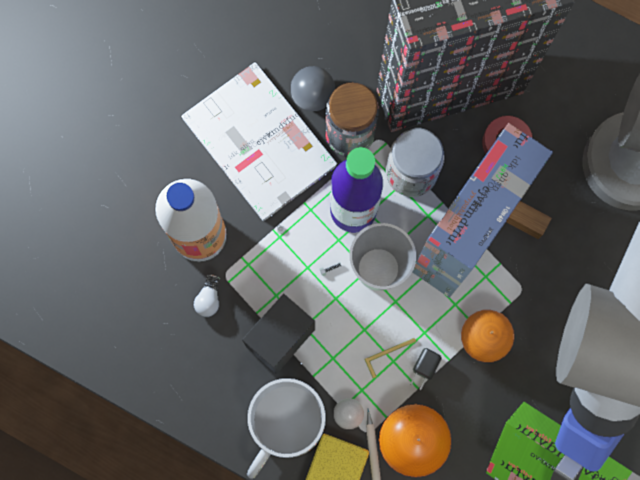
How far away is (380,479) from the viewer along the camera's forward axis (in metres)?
1.344

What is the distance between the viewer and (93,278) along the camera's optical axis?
1.398 m

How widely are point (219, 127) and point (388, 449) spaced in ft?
1.503

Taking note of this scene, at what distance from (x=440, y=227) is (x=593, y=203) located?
312 millimetres

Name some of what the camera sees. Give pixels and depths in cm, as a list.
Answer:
- cup (382, 256): 140.0 cm
- box (461, 54): 121.6 cm

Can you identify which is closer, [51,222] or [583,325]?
[583,325]

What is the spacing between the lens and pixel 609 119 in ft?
4.619

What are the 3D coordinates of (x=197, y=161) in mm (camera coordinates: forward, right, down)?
(1429, -157, -101)

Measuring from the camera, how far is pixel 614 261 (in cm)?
140.6

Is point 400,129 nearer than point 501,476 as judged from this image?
No

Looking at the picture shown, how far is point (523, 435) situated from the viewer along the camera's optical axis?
4.002 feet

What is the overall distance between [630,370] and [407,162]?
453 mm

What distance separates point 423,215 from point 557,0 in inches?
13.97

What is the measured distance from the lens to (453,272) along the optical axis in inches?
49.51

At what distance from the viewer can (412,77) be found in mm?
1243

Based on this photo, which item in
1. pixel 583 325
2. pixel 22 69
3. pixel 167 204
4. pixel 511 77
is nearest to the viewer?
pixel 583 325

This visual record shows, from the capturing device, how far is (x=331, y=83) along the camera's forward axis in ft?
4.604

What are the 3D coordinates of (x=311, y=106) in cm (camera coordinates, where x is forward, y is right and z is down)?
(140.4, -1.1, -16.8)
